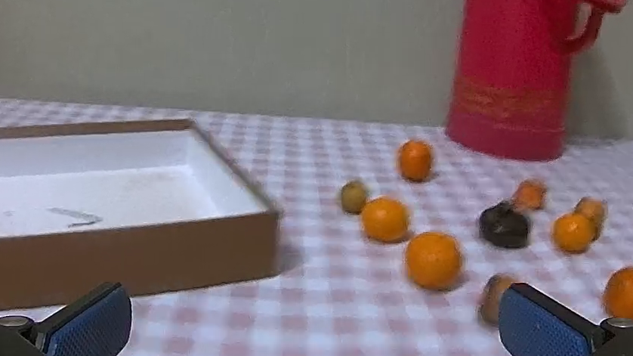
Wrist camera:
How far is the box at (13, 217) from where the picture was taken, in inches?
Roughly 14 in from the viewpoint.
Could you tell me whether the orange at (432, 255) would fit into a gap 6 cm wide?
yep
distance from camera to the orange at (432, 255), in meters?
The depth is 0.34 m.
